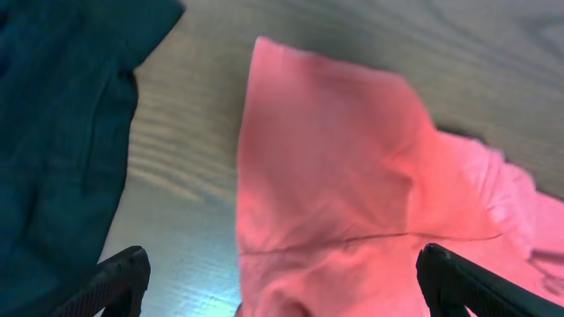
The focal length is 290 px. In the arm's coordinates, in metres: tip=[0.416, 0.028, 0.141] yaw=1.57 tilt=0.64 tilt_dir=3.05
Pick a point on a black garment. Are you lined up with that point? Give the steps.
Black garment: pixel (77, 42)
Spot straight below the gripper: (270, 230)
Gap right in the image ≈ -0.178 m
Gap up in the image ≈ 0.165 m
Image right, in the arm's axes = (cos(yaw), sin(yaw)) = (cos(1.57), sin(1.57)) = (0.001, 1.000)
Image up, in the arm's axes = (-sin(yaw), cos(yaw)) = (-1.000, 0.001)
Move = gap right × image right + gap up × image up = -0.178 × (0.001, 1.000) + 0.165 × (-1.000, 0.001) = (-0.165, -0.178) m
New position = tip + move = (0.416, 0.028) + (-0.165, -0.178) = (0.251, -0.150) m
Distance to move = √((-0.165)² + (-0.178)²) = 0.243 m
Lined up (within 0.02 m)? 0.243 ≥ 0.02, so no
